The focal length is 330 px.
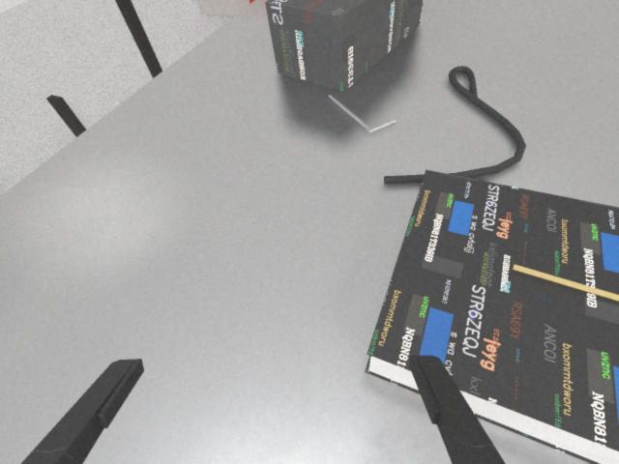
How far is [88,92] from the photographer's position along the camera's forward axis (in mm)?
2118

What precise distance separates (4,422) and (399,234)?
269 millimetres

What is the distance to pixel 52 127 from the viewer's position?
1.901 metres

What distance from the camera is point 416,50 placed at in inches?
15.97

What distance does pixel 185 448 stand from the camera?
17.3 centimetres

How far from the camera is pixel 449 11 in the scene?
465mm

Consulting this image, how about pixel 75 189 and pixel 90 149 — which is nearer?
pixel 75 189

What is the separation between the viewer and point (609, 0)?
1.431 feet

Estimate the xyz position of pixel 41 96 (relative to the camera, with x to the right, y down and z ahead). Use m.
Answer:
(-1.744, -0.883, 2.150)

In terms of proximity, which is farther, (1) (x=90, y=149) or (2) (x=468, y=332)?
(1) (x=90, y=149)

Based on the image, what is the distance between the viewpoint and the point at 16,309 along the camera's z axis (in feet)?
0.771

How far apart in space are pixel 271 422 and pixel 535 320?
14.4cm

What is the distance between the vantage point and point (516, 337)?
0.158m

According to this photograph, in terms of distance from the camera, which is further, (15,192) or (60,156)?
(60,156)

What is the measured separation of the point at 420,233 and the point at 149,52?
2210 millimetres

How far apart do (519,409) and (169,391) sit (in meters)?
0.178

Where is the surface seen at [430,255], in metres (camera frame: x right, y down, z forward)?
(0.070, 0.014, 0.190)
